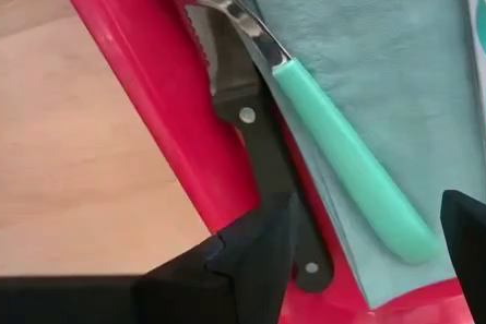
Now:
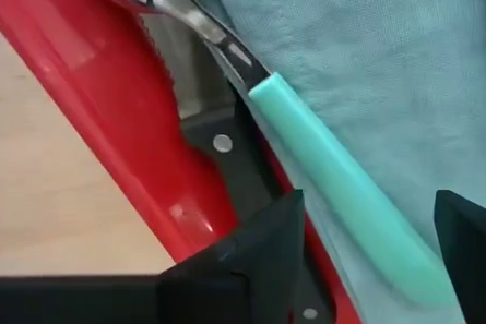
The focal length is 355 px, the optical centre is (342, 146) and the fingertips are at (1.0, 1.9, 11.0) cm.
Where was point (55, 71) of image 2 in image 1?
[115, 42]
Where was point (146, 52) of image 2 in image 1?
[187, 39]
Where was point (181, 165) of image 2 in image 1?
[211, 134]
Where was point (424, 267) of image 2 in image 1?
[413, 230]
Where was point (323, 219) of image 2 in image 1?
[326, 182]
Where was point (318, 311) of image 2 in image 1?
[319, 265]
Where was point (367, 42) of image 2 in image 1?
[369, 35]
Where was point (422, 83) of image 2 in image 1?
[411, 69]
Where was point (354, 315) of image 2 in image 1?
[349, 271]
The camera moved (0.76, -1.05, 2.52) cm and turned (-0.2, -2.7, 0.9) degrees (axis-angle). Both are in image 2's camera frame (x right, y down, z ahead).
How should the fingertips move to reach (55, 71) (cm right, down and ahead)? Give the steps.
Match in image 1: (115, 42)
Lens distortion: small
Without the rotation = (115, 42) rotated by (0.2, 2.7, -0.9) degrees = (136, 47)
Shift in x = 136 − 55 = 81 px
Pixels from centre = 136 − 342 = -206 px
Depth = (focal length × move right − pixels from centre × move ahead) ÷ shift = (355 × 0.76 − (-206) × 2.52) ÷ 81 = (269.8 − (-519.12)) ÷ 81 = 788.92 ÷ 81 = 9.7 cm
Right of the camera = (x − centre x) × depth ÷ focal length = (55 − 342) × 9.7 ÷ 355 = -7.8 cm
Down from the camera = (y − centre y) × depth ÷ focal length = (71 − 146) × 9.7 ÷ 355 = -2.0 cm
From the fingertips = (right, down, depth) − fingertips = (-7.8, -2.0, 9.7) − (1.0, 1.9, 11.0) = (-8.8, -3.9, -1.3) cm
Between the fingers? no
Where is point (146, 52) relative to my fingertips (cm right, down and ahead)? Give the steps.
Match in image 1: (187, 39)
Lens distortion: small
Without the rotation = (187, 39) rotated by (0.2, 2.7, -0.9) degrees = (205, 42)
Shift in x = 205 − 146 = 59 px
Pixels from centre = 205 − 342 = -137 px
Depth = (focal length × move right − pixels from centre × move ahead) ÷ shift = (355 × 0.76 − (-137) × 2.52) ÷ 59 = (269.8 − (-345.24)) ÷ 59 = 615.04 ÷ 59 = 10.4 cm
Right of the camera = (x − centre x) × depth ÷ focal length = (146 − 342) × 10.4 ÷ 355 = -5.7 cm
Down from the camera = (y − centre y) × depth ÷ focal length = (52 − 146) × 10.4 ÷ 355 = -2.8 cm
From the fingertips = (right, down, depth) − fingertips = (-5.7, -2.8, 10.4) − (1.0, 1.9, 11.0) = (-6.7, -4.7, -0.6) cm
Between the fingers? no
